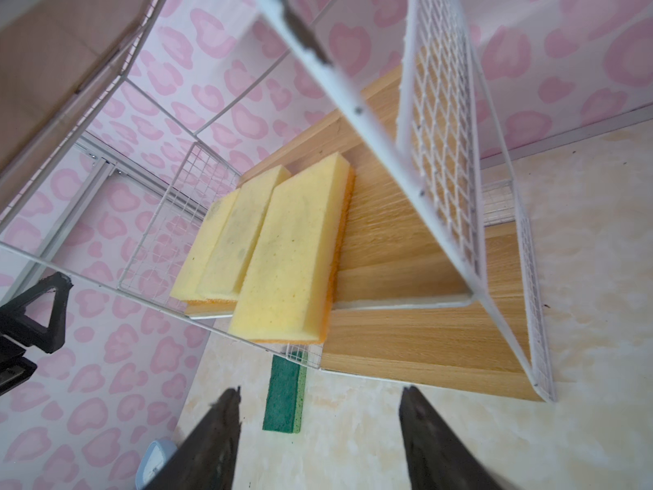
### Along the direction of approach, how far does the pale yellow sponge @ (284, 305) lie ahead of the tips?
2.4 inches

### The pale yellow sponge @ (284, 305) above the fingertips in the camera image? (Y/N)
Y

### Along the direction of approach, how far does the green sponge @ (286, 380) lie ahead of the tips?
10.3 inches

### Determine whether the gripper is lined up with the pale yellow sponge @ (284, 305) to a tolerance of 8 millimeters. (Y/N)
N

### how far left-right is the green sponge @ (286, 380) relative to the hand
left 2.0 inches

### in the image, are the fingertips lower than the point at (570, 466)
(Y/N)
N

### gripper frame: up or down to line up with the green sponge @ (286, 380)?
down

